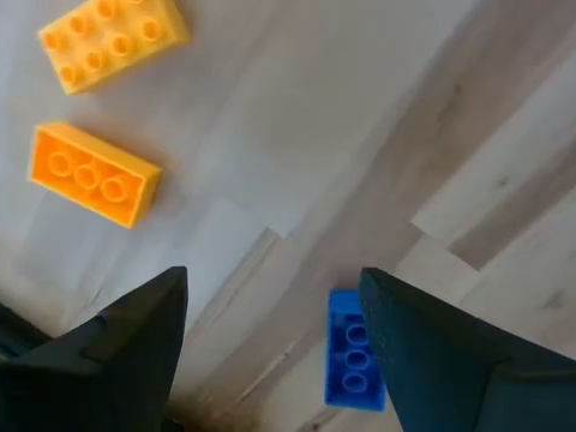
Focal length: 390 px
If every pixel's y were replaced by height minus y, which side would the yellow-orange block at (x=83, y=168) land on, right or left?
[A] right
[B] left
B
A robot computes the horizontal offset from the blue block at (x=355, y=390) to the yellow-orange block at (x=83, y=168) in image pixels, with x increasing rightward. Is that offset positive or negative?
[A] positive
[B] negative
B
